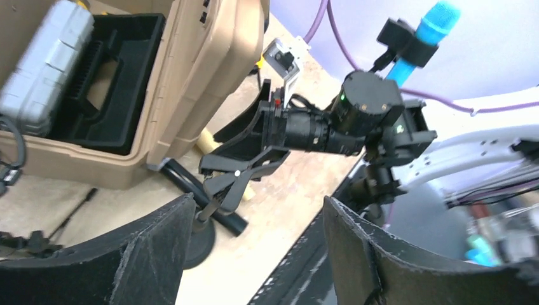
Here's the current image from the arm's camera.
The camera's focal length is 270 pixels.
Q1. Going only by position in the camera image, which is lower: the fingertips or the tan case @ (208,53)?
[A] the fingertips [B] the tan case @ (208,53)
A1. [A] the fingertips

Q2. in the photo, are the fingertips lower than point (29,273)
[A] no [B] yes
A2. [A] no

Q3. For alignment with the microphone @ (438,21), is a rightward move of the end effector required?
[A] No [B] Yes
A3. [B] Yes

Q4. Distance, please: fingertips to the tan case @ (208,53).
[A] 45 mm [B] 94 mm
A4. [B] 94 mm

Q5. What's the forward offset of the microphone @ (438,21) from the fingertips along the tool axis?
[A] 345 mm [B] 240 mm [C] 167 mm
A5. [A] 345 mm

